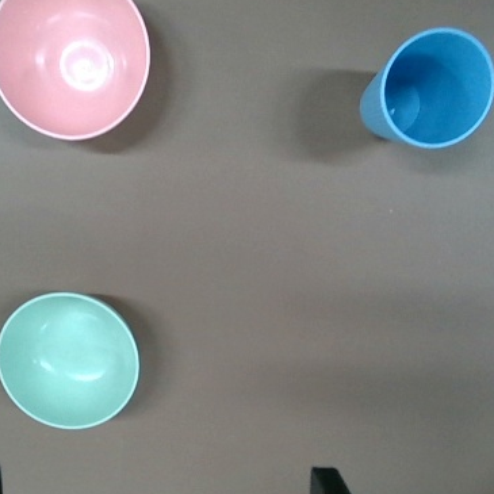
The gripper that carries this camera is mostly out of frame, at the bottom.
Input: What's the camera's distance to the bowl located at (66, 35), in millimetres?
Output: 471 mm
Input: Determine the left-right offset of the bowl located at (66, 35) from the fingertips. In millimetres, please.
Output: 102 mm left
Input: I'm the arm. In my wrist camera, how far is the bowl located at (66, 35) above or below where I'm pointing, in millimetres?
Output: 250 mm up
